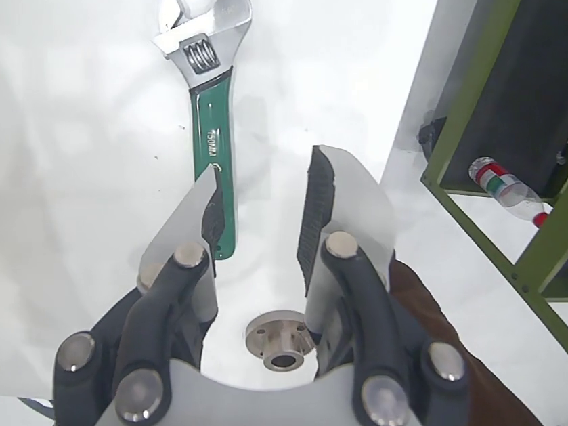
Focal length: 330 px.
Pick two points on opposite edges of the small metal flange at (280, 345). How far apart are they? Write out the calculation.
Physical span ≈ 4.8 cm
Endpoints: (267, 312), (290, 370)
Apparent span = √((290 - 267)² + (370 - 312)²) = 62 px
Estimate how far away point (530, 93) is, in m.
0.672
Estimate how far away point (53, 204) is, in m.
0.181
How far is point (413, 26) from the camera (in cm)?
13.7
